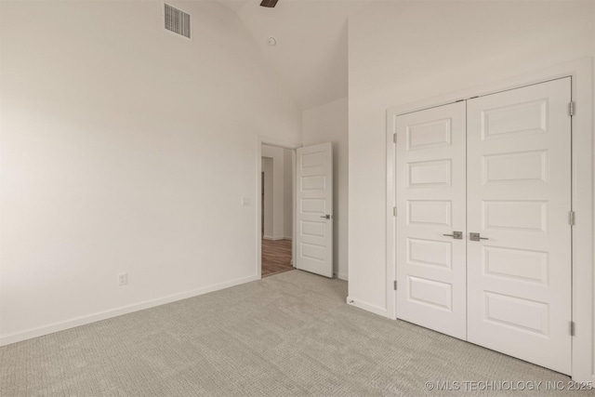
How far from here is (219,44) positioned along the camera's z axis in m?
3.74

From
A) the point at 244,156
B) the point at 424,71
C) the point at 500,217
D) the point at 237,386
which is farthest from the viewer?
the point at 244,156

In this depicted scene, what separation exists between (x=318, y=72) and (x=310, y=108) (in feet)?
2.36

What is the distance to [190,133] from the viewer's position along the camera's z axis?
3455mm

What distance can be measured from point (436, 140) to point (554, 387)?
1.94 metres

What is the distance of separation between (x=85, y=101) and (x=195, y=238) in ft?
6.00

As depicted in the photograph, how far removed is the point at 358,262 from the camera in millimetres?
3166

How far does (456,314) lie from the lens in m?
2.44

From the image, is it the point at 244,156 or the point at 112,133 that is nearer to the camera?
the point at 112,133

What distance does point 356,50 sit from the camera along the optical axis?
3.13m

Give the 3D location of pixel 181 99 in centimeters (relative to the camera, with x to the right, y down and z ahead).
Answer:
(-140, -119, 338)

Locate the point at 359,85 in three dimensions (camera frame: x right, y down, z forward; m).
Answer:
(0.69, -1.26, 3.11)

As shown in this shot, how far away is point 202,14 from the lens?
3.56 meters

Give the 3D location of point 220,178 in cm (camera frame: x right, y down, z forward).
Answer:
(-103, -27, 375)

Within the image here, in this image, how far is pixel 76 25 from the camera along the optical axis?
8.77 feet

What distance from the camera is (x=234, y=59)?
390 centimetres

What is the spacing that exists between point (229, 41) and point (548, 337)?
15.0 ft

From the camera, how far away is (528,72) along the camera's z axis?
2.06 m

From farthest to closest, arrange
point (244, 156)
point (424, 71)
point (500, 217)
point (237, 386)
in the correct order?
1. point (244, 156)
2. point (424, 71)
3. point (500, 217)
4. point (237, 386)

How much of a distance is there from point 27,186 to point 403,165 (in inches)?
135

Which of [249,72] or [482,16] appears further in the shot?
[249,72]

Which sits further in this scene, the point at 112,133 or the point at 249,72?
the point at 249,72

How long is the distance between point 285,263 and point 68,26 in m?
4.27
